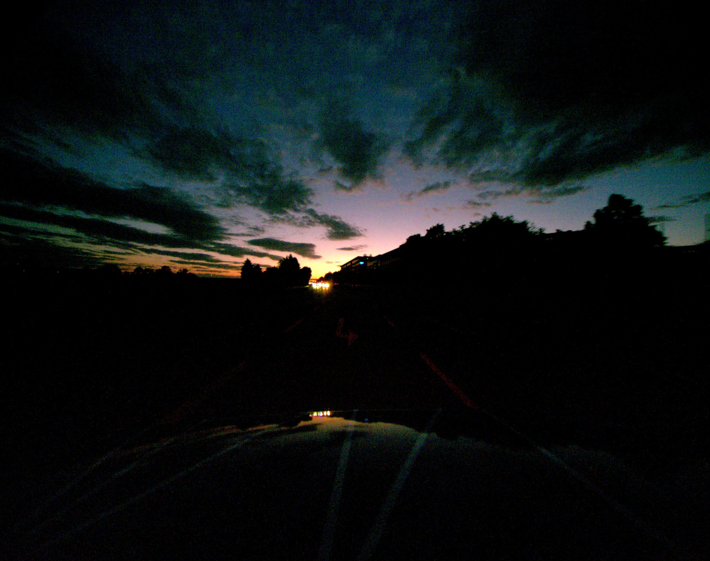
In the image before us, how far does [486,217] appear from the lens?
3266 centimetres

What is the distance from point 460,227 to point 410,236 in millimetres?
15881

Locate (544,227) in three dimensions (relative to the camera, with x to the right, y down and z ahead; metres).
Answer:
(19.16, -5.69, 25.46)

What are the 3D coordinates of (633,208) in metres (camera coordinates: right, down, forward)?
(32.58, -8.82, 29.27)

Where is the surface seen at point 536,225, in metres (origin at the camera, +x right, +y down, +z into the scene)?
(18.56, -5.96, 25.70)

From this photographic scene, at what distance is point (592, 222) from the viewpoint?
32.3 m

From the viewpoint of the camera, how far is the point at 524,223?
27066 millimetres

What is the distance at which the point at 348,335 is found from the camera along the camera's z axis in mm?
7782

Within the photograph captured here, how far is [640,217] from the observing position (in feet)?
99.9

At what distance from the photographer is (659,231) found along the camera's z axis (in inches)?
1146

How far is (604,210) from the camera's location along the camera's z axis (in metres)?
31.8

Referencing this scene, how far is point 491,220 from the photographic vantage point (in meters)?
32.2

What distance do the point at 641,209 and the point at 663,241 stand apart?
6140mm

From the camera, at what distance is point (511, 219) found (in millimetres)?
31723

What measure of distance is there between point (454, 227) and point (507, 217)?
13.4 meters

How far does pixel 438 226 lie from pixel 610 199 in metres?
23.5

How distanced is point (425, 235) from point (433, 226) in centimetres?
219
